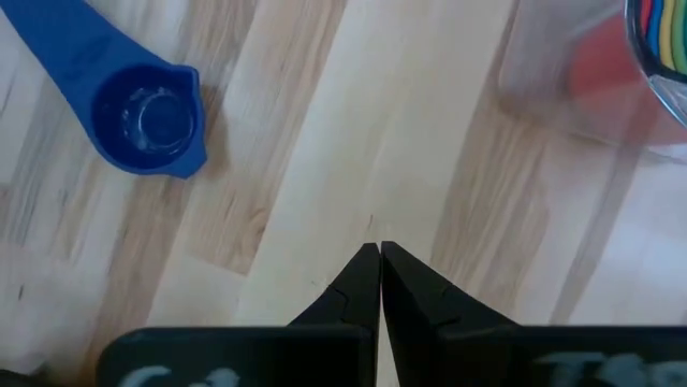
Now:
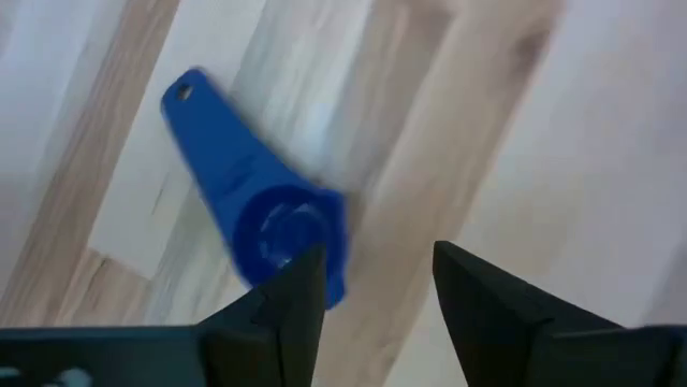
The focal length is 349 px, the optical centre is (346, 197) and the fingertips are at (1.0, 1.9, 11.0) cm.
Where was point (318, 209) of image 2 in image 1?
[176, 90]
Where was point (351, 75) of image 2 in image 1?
out of view
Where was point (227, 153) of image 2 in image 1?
[74, 36]
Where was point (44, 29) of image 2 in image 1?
out of view
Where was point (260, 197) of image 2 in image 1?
[114, 79]
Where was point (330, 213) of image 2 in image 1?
[187, 88]
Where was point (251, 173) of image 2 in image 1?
[101, 55]
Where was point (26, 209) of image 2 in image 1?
out of view
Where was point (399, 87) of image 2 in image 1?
out of view
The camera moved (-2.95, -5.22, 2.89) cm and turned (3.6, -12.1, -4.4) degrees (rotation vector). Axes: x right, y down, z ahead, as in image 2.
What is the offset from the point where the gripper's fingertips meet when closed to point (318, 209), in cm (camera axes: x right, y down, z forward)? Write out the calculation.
In image 1: (176, 90)
Lens distortion: small
Without the rotation = (176, 90) rotated by (-3.6, 12.1, 4.4) degrees = (269, 111)
Disparity in y = 111 - 209 = -98 px
Pixels from centre = 111 - 197 = -86 px
Depth = (focal length * move down - pixels from centre * move ahead) / disparity = (349 * (-5.22) - (-86) * 2.89) / (-98) = (-1821.78 - (-248.54)) / (-98) = -1573.24 / (-98) = 16.1 cm
Right of the camera = (x - centre x) * depth / focal length = (318 - 346) * 16.1 / 349 = -1.3 cm
Down from the camera = (y - centre y) * depth / focal length = (209 - 197) * 16.1 / 349 = 0.6 cm
Offset = (right, down, depth) - fingertips = (-1.3, 0.6, 16.1) - (1.0, 1.9, 11.0) = (-2.3, -1.3, 5.1) cm
Is that point where the fingertips would close? no
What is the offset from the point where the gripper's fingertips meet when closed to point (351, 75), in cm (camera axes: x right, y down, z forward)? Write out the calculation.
In image 1: out of view, so can't triangulate
Depth: about 16.8 cm
Right of the camera = (x - centre x) * depth / focal length = (351 - 346) * 16.8 / 349 = 0.2 cm
Down from the camera = (y - centre y) * depth / focal length = (75 - 197) * 16.8 / 349 = -5.9 cm
Offset = (right, down, depth) - fingertips = (0.2, -5.9, 16.8) - (1.0, 1.9, 11.0) = (-0.8, -7.8, 5.8) cm
Is that point where the fingertips would close? no
